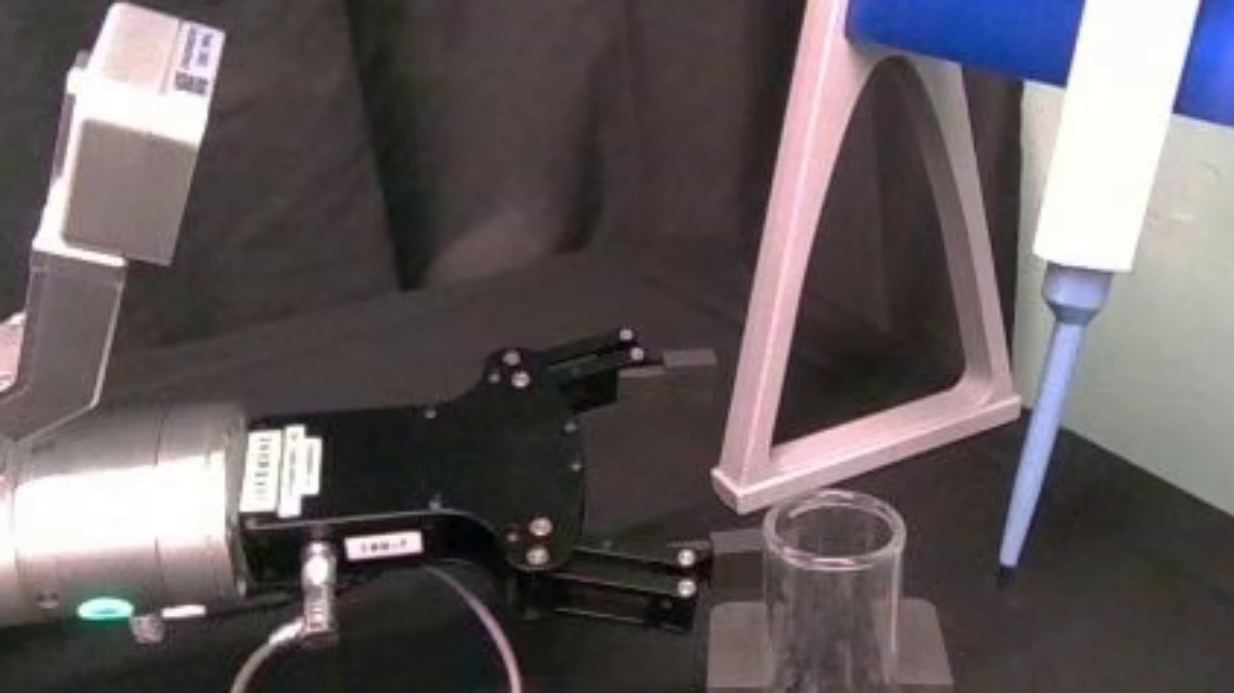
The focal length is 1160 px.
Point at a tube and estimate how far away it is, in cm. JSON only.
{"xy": [831, 542], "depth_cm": 15.2}
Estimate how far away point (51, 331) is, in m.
0.264
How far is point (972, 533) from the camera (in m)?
0.512
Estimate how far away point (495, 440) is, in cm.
35.5
